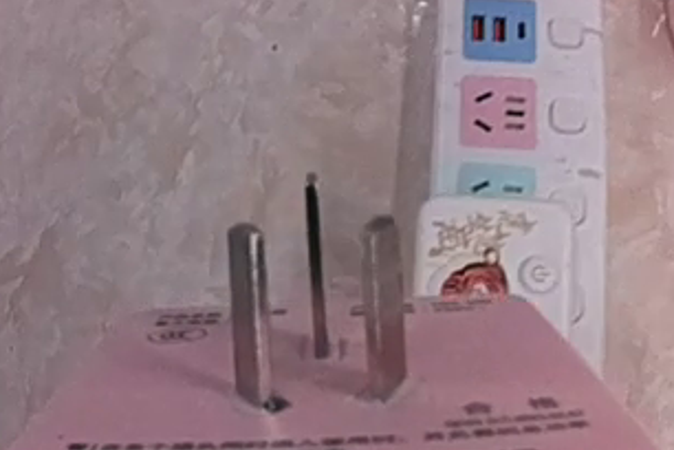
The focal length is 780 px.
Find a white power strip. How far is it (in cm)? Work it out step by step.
Position in the image: (516, 122)
Edge pixels: (432, 173), (604, 173)
Apparent size = 604 - 432 = 172 px
Real size ≈ 7.6 cm
Distance from the camera = focal length × real size / apparent size = 780 × 7.6 / 172 = 34.5 cm
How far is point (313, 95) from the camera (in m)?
0.382
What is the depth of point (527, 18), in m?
0.342
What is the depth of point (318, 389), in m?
0.079
